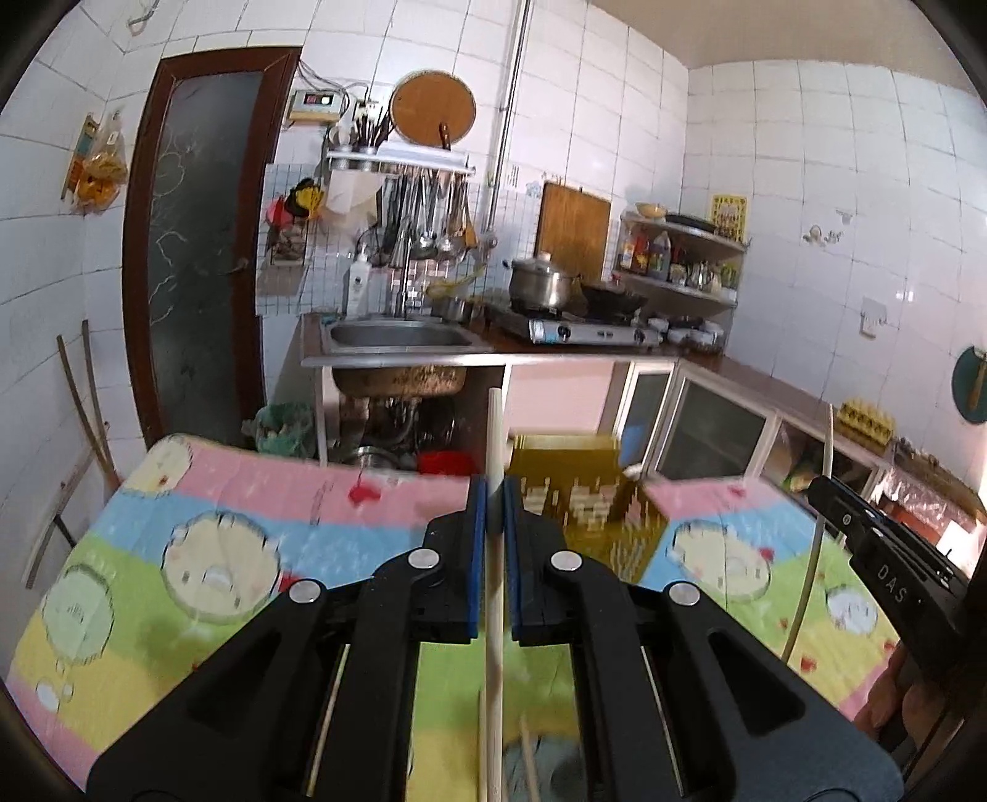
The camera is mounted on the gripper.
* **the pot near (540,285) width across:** 24 centimeters
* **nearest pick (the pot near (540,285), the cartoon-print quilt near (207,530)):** The cartoon-print quilt
